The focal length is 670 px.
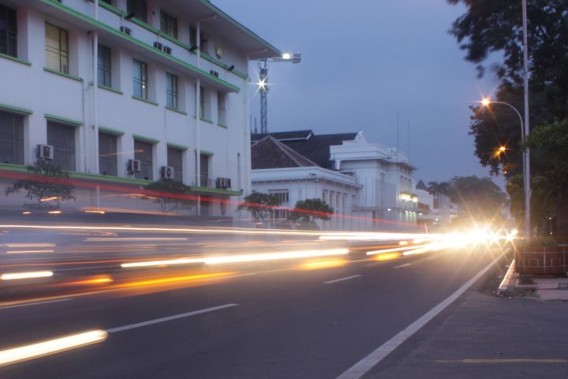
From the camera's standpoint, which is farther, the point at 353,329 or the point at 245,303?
the point at 245,303

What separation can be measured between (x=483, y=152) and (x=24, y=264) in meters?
33.0

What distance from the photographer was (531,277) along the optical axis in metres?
16.2

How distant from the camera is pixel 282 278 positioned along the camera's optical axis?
16859 millimetres

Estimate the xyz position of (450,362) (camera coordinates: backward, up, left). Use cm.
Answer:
(-697, -181, -174)

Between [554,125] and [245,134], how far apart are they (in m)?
25.7

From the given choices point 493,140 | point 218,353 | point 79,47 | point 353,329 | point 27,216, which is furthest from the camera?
point 493,140

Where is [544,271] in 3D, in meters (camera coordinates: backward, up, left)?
(-16.97, -2.08, -6.65)

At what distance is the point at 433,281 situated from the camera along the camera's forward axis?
16312 millimetres

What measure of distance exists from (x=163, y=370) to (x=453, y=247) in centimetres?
3689

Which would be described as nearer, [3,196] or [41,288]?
[41,288]

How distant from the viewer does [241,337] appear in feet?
27.4

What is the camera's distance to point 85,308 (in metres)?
10.7

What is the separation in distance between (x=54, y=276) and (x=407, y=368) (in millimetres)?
8222

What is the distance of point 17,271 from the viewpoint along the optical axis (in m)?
11.8

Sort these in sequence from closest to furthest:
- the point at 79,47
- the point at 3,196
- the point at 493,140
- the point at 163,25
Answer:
the point at 3,196, the point at 79,47, the point at 163,25, the point at 493,140

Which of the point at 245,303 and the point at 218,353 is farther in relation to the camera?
the point at 245,303

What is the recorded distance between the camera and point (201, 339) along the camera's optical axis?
8141mm

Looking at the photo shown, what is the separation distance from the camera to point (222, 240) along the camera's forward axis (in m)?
18.2

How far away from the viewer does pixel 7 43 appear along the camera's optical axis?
23.8m

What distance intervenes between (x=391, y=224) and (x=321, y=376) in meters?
61.6

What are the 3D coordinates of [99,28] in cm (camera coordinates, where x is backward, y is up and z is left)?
(-2653, 640, 734)

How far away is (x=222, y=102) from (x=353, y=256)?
12982 mm
